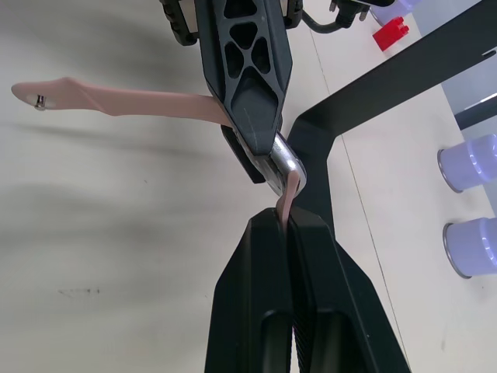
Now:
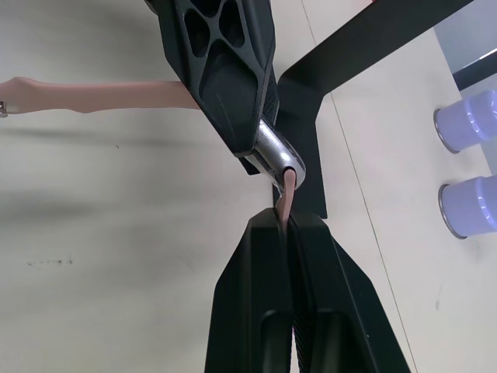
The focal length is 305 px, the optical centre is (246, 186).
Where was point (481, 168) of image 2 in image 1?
[485, 209]
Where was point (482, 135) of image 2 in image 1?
[484, 177]
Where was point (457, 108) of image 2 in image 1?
[460, 149]
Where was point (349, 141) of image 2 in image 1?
[358, 178]
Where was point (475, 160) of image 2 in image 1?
[478, 201]
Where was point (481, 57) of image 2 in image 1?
[482, 100]
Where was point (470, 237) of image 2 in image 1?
[474, 277]
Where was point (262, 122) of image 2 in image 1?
moved
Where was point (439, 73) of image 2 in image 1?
[443, 115]
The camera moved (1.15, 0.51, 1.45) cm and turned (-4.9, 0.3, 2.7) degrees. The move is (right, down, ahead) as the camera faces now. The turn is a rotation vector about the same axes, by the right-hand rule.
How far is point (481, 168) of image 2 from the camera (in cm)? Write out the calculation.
Same point in image 1: (485, 209)
Lens distortion: too large to triangulate
Depth by eye: about 50.7 cm
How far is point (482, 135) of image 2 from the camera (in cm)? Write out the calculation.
Same point in image 1: (484, 177)
Lens distortion: too large to triangulate
Depth by eye: about 42.8 cm
